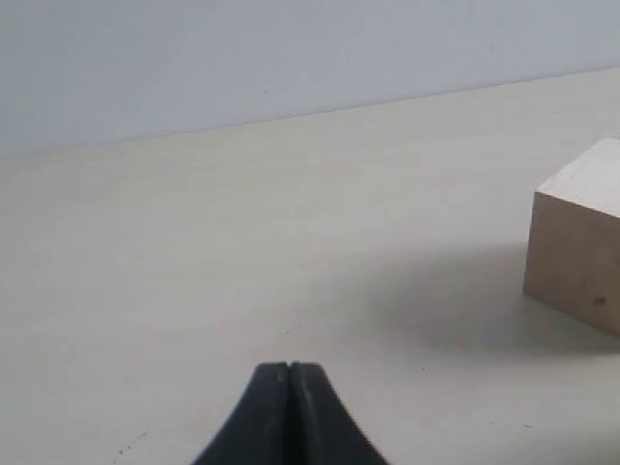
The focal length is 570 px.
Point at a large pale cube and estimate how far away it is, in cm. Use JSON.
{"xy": [604, 238], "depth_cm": 31.3}
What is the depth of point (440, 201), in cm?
47.5
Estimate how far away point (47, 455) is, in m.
0.33
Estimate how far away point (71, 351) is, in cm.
39.2
